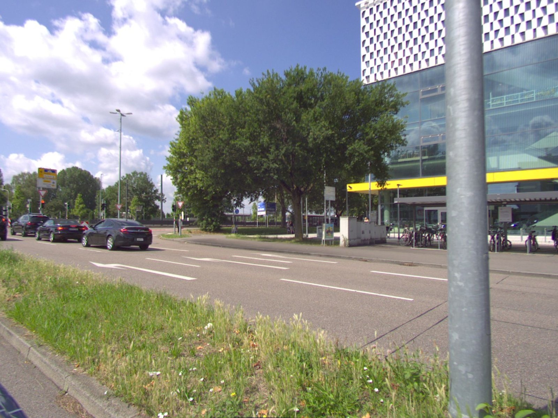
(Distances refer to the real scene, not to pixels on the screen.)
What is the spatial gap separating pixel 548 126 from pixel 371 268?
82.1 feet

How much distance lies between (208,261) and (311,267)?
362cm

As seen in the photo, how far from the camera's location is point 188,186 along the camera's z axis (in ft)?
136

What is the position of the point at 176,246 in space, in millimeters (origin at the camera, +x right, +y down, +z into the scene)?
(-6309, 2221, 21160)

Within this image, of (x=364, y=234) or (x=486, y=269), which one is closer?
(x=486, y=269)

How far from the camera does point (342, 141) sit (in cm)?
1950

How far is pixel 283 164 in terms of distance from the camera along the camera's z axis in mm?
20687

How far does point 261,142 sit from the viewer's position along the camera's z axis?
21599 mm

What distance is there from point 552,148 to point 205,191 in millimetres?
32591

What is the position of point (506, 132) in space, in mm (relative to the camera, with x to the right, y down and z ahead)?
(18375, -6038, 28991)

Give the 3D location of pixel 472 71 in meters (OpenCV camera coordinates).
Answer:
(0.96, -0.67, 1.78)

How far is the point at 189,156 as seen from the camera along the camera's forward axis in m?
39.6

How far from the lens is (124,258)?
12.3m

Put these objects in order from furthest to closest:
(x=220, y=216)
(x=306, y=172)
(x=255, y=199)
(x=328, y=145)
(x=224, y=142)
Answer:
(x=255, y=199) → (x=220, y=216) → (x=224, y=142) → (x=306, y=172) → (x=328, y=145)

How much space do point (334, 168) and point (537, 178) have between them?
18.5m

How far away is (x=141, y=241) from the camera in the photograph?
50.1 feet

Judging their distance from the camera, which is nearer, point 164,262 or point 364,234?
point 164,262

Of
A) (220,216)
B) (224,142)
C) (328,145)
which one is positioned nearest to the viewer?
(328,145)

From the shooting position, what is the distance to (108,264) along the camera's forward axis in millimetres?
10375

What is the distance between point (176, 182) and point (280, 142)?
79.2ft

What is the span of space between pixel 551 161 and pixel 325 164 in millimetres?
19533

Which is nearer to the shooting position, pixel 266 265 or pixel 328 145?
pixel 266 265

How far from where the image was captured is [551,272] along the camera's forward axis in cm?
1108
